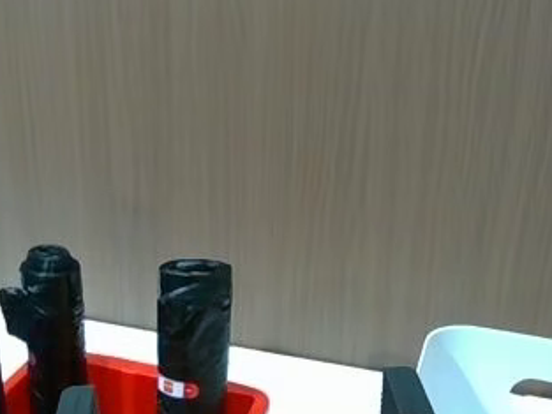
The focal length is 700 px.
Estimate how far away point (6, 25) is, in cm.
63.3
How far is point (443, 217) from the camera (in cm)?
56.3
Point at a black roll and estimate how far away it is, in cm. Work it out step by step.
Location: (194, 303)
Opposite edges: (159, 385), (224, 385)
Size in pixels = 224 − 159 = 65 px
Actual size ≈ 4.1 cm
Depth = focal length × actual size / size in pixels = 700 × 4.1 / 65 = 44.2 cm
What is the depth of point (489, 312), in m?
0.575
